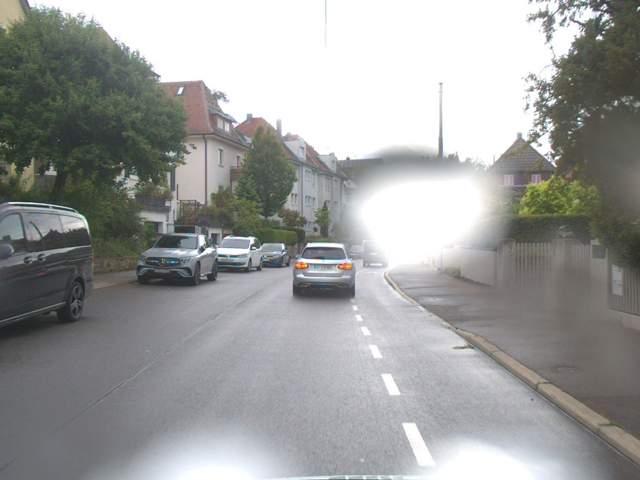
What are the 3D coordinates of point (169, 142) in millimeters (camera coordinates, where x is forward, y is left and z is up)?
(24298, 5625, 3467)

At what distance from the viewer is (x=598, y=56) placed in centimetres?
797

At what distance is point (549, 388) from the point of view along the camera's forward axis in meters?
6.32

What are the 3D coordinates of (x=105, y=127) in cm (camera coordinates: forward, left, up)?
(2106, 691, 345)

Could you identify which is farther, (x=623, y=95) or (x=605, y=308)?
(x=605, y=308)

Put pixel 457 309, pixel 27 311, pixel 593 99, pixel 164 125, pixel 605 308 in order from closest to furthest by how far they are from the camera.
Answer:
pixel 593 99
pixel 27 311
pixel 605 308
pixel 457 309
pixel 164 125

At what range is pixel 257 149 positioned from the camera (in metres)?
57.0

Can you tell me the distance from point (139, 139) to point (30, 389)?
53.6 feet

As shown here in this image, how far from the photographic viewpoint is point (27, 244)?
9752 mm

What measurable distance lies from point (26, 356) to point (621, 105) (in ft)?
31.5

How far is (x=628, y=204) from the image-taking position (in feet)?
29.6

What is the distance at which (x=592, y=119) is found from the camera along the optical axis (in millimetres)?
9274

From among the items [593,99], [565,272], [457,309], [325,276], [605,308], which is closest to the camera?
[593,99]

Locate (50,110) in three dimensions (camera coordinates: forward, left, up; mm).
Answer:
(22813, 9364, 4290)

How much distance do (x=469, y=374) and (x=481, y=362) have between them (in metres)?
0.84

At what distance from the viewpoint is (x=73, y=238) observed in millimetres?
11370

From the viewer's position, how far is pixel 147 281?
68.6ft

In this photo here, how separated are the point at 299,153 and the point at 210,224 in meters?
28.3

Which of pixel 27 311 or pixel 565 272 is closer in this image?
pixel 27 311

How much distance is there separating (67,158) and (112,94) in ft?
8.71

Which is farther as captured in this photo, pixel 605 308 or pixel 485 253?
pixel 485 253

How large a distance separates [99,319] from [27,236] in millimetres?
2138

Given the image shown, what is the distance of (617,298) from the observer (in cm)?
1048
